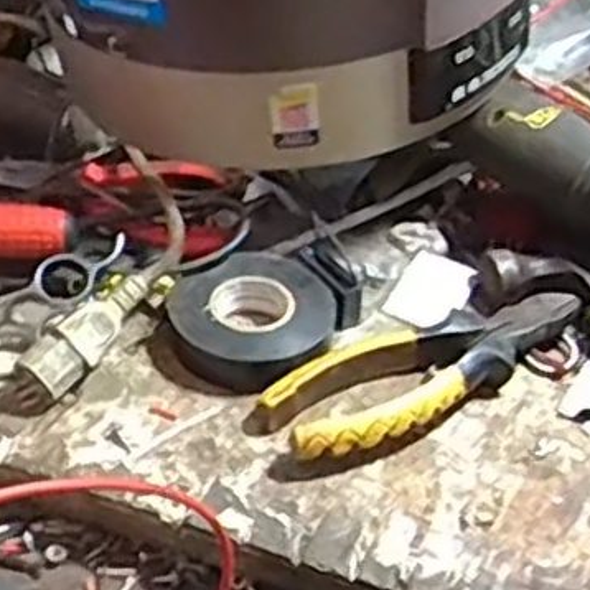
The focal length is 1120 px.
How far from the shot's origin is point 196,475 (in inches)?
17.55

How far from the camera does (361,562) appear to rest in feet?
1.37

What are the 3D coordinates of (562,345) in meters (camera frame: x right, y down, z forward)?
(0.124, 0.024, 0.522)

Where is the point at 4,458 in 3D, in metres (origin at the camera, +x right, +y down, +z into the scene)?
(-0.118, 0.066, 0.448)

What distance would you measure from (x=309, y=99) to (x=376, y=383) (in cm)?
12.5

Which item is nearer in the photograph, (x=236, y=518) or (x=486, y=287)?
(x=236, y=518)

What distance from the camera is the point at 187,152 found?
525 millimetres

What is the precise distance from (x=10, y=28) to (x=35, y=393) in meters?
0.28

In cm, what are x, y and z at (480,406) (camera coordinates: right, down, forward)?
(8.1, 4.9, 48.9)

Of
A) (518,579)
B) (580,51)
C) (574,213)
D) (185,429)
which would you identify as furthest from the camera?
(580,51)

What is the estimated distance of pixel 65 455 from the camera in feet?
1.47

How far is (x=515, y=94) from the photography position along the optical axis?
1.811 ft

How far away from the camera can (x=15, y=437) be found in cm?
45.5

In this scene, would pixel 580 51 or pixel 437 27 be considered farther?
pixel 580 51

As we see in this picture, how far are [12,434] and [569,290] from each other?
0.863 ft

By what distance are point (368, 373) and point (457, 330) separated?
46 mm

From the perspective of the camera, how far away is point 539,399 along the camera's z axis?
1.621ft

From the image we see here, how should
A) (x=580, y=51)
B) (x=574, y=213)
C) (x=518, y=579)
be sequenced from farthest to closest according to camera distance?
1. (x=580, y=51)
2. (x=574, y=213)
3. (x=518, y=579)

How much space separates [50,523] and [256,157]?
0.19 m

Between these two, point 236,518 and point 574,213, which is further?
point 574,213

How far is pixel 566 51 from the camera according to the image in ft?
2.11

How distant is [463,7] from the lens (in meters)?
0.48

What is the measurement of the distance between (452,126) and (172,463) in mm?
206
